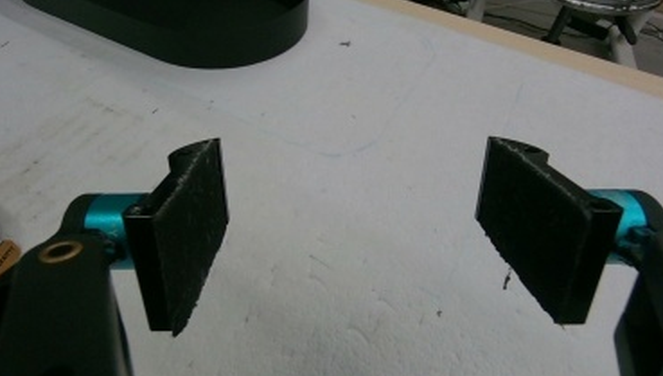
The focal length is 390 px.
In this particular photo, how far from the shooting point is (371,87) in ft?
0.933

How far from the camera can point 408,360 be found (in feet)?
0.525

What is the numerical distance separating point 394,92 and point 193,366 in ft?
0.702

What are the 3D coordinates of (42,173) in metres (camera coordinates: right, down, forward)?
(-0.161, -0.008, 0.212)

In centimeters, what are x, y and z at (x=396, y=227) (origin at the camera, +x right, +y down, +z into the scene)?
(3.3, 2.0, 20.3)

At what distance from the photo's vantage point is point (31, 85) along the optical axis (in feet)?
0.858

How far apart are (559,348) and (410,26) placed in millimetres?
280

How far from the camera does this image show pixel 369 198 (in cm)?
21.5

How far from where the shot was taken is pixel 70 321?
53 millimetres

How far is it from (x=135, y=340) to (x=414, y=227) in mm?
138

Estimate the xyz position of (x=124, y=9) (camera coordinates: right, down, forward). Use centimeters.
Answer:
(-18.3, -15.7, 33.7)

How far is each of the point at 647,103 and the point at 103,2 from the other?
1.493 ft

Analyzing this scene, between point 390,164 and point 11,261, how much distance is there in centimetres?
19.7

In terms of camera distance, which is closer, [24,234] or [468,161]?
[24,234]

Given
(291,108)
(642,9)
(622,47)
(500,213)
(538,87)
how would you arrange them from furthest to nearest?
(622,47) > (642,9) > (538,87) > (291,108) > (500,213)

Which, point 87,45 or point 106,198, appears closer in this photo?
point 106,198

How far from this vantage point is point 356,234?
199 millimetres

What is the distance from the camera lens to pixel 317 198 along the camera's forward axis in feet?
0.697

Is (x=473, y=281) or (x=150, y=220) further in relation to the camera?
(x=473, y=281)

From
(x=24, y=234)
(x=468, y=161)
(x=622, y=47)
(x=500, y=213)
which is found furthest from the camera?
(x=622, y=47)

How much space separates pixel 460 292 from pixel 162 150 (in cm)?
18.1

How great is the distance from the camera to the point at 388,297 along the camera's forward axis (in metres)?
0.178

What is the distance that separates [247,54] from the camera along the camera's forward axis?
28.5 cm
